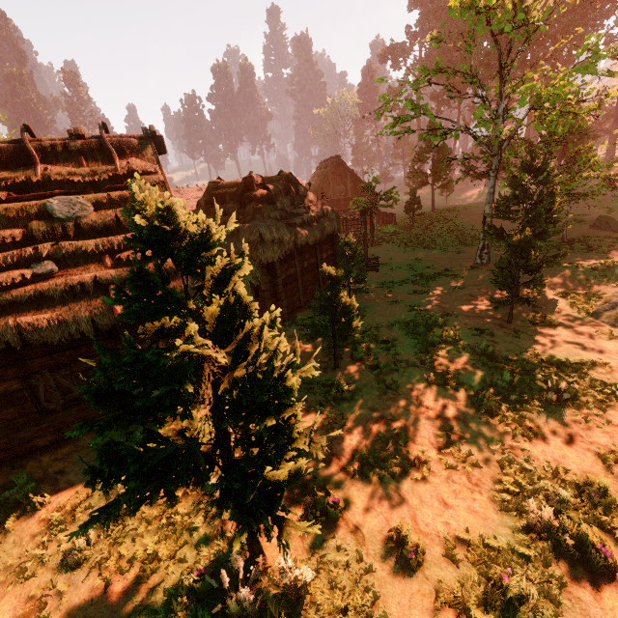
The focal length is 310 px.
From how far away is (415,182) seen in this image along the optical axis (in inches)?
1759

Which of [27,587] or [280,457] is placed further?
[27,587]

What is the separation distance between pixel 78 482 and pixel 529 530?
31.1 ft

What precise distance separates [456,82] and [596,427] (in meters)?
55.1

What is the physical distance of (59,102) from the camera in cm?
7838

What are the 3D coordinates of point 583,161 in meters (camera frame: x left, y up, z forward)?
(-16.27, 8.72, 18.30)

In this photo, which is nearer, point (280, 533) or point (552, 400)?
point (280, 533)

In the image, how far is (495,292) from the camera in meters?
15.5

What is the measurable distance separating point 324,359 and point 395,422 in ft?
12.3

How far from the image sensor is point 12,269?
7.55 m

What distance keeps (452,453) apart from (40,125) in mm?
96894

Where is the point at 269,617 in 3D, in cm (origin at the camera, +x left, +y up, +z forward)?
(56, -443, 444)

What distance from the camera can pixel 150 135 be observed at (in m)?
10.5

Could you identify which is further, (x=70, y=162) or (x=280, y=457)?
(x=70, y=162)

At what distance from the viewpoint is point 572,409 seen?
25.7 ft

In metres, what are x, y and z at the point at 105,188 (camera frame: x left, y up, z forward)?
(6.05, 3.58, 9.20)

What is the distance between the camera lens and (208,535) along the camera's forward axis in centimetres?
604

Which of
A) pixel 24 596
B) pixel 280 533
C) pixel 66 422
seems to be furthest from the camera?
pixel 66 422

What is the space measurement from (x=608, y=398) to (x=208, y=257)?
1037 centimetres

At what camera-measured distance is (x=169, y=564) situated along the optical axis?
561 cm

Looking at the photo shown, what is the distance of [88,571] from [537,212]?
16926 mm

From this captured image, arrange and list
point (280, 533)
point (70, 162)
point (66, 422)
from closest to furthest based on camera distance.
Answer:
point (280, 533), point (66, 422), point (70, 162)

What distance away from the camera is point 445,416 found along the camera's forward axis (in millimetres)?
8234
